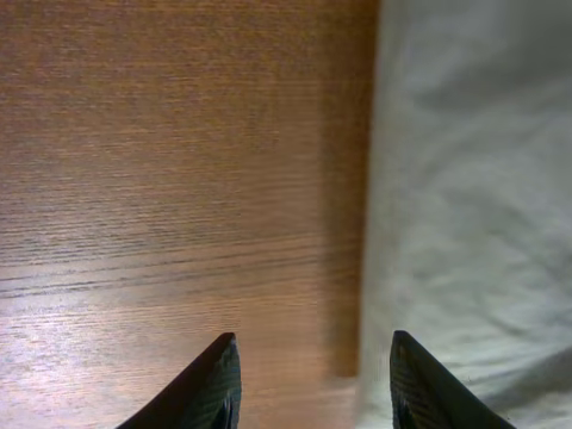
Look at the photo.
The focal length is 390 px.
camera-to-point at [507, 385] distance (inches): 11
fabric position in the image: [532, 215]
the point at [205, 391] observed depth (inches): 3
